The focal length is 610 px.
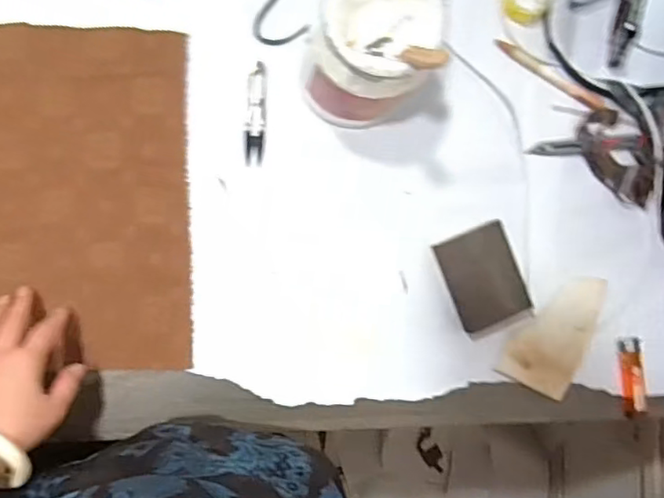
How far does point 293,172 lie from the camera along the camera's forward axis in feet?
2.116

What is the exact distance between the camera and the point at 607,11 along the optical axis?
71.9 cm

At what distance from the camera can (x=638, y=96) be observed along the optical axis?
715 mm

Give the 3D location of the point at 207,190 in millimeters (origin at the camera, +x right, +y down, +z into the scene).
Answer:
(-130, -61, 627)

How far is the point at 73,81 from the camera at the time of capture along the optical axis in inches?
24.29

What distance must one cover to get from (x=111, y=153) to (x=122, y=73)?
0.274 feet

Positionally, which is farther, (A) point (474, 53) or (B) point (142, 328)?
(A) point (474, 53)

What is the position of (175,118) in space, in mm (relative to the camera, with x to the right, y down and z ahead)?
(-163, -136, 627)

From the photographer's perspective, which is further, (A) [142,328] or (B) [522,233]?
(B) [522,233]

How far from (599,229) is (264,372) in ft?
1.340

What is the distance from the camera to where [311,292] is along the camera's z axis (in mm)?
644

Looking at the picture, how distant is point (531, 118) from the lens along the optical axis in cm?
69.9

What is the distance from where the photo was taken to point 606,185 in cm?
71.1

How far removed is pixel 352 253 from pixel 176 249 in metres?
0.185

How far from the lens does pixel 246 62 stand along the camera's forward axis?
2.105 feet

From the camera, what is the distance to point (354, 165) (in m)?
0.653

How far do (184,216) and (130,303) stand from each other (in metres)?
0.107

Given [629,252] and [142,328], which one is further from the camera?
[629,252]

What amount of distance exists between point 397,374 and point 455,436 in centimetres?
94.2

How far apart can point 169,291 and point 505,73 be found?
1.424 ft

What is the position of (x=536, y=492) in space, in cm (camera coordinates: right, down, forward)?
(49.8, 59.5, 149.6)
